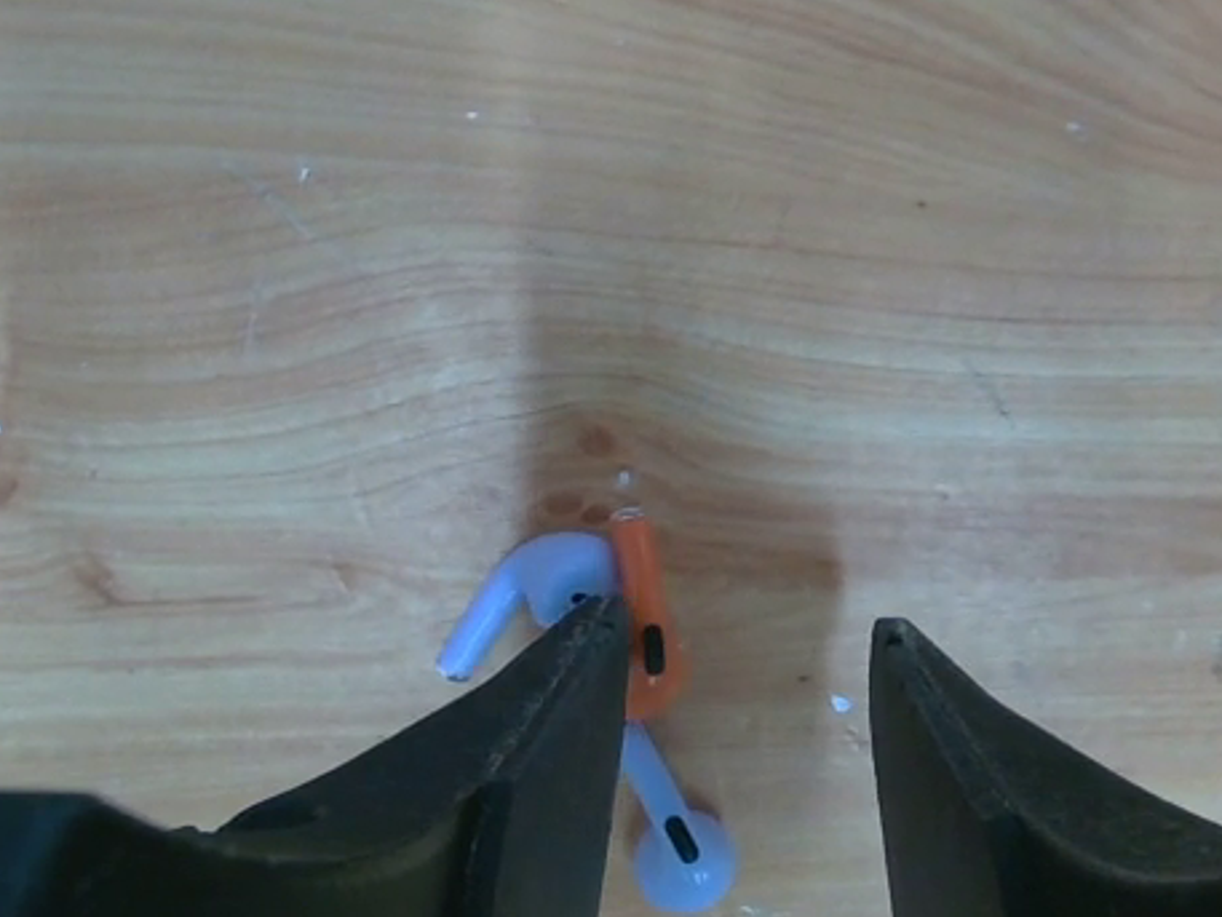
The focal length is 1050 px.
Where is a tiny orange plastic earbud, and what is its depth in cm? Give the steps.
Location: (661, 653)
Opposite edges: (642, 515), (660, 712)
Apparent size = sqrt((660 - 642)**2 + (712 - 515)**2) = 198 px
Physical size ~ 3.2 cm
Depth = focal length * physical size / apparent size = 1050 * 3.2 / 198 = 17.0 cm
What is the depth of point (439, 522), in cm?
16.0
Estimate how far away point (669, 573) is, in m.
0.16
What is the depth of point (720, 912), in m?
0.18
